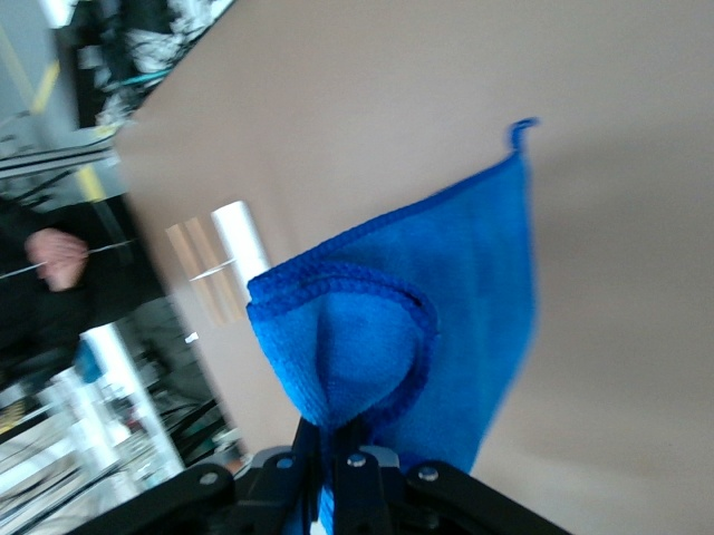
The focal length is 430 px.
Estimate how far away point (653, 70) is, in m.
0.421
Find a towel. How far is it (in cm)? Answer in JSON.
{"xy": [395, 326], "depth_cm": 15.4}
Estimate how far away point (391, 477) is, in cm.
11.5
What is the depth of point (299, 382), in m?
0.151
